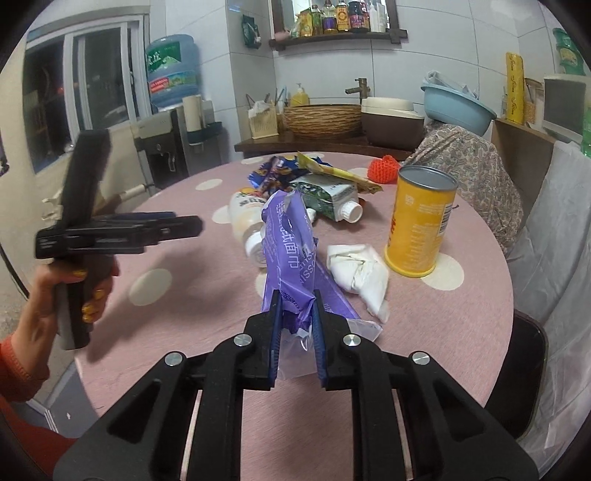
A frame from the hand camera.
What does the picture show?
A black gripper holds a purple wrapper over a round table with packaging and other items on it, while a person's hand holds a black device on the left.
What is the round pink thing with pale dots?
Table
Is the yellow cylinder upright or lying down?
Upright.
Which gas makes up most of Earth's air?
Nitrogen makes up most of Earth's air.
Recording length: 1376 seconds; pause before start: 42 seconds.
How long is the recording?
The recording is 1376 seconds long.
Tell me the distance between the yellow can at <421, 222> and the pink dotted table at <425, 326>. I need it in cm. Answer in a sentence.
The estimated distance from the pink dotted table at <425, 326> to the yellow can at <421, 222> is 10.3 centimetres.
